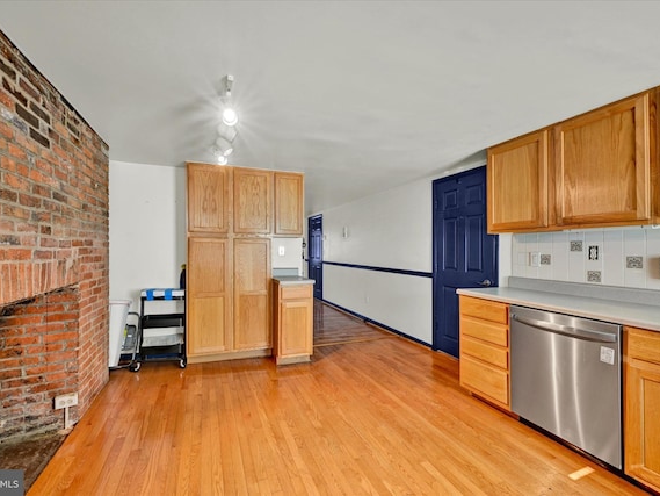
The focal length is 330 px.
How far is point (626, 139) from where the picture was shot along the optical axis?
2181 mm

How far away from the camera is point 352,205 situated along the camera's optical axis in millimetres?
6239

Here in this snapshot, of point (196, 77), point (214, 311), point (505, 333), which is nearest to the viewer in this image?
point (196, 77)

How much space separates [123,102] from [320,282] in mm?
6041

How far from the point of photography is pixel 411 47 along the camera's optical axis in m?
1.57

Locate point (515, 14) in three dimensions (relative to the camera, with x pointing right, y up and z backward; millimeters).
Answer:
(756, 955, -1377)

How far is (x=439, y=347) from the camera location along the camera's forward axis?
4.06m

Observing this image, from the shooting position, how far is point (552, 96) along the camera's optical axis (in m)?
2.13

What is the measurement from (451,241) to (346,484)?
2.88 meters

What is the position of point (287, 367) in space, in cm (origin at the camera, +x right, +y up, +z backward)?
(-47, -129, -350)

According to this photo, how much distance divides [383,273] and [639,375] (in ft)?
11.3

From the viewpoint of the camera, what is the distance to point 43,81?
178cm

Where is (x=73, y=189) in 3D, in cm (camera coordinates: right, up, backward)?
(-183, 41, -225)

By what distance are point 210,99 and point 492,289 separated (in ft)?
9.27

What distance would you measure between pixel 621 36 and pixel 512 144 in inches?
54.0

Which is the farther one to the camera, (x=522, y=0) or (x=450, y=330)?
(x=450, y=330)

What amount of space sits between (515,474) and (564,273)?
1660 mm

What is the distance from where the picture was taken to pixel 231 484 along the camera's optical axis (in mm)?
1739

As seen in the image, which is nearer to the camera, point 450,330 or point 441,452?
point 441,452

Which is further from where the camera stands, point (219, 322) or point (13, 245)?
point (219, 322)

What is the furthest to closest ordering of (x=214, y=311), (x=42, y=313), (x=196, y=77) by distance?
1. (x=214, y=311)
2. (x=42, y=313)
3. (x=196, y=77)

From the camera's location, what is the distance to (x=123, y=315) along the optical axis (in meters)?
3.22

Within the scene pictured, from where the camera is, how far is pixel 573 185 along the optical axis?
246cm
